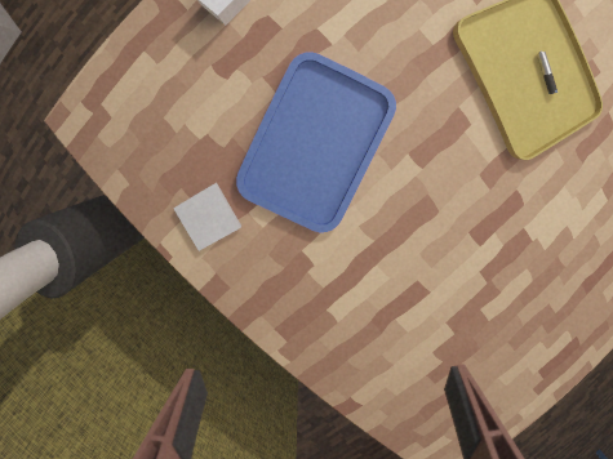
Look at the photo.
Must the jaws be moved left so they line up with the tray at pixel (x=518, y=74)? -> Nope.
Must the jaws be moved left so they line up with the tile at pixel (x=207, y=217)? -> Yep.
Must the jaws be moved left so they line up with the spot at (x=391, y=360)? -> Nope.
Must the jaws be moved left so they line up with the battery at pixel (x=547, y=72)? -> Nope.
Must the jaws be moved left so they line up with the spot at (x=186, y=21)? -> Yep.
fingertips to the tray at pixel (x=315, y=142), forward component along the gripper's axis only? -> 255 mm.
